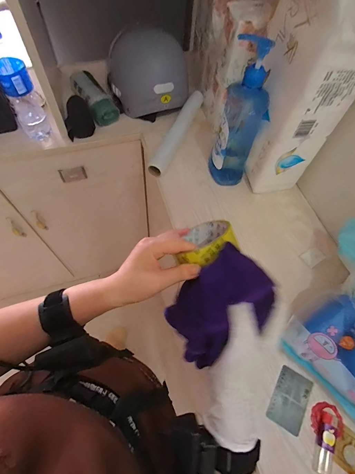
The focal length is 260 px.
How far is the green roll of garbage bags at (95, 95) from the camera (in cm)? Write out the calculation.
Edges: (76, 71), (112, 123)
Physical span ≈ 17.2 cm
Apparent span = √((112 - 76)² + (123 - 71)²) = 63 px
Distance from the camera = focal length × physical span / apparent span = 260 × 17.2 / 63 = 71.0 cm
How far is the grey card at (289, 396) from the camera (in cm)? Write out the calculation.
Edges: (298, 373), (281, 427)
Physical span ≈ 9.2 cm
Apparent span = √((298 - 281)² + (427 - 373)²) = 57 px
Distance from the camera = focal length × physical span / apparent span = 260 × 9.2 / 57 = 42.0 cm
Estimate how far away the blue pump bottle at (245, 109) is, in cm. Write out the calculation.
Edges: (261, 36), (227, 186)
Physical span ≈ 30.5 cm
Apparent span = √((261 - 227)² + (186 - 36)²) = 154 px
Distance from the camera = focal length × physical span / apparent span = 260 × 30.5 / 154 = 51.5 cm
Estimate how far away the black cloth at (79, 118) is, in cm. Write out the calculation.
Edges: (72, 95), (84, 138)
Physical span ≈ 11.7 cm
Apparent span = √((84 - 72)² + (138 - 95)²) = 45 px
Distance from the camera = focal length × physical span / apparent span = 260 × 11.7 / 45 = 67.6 cm
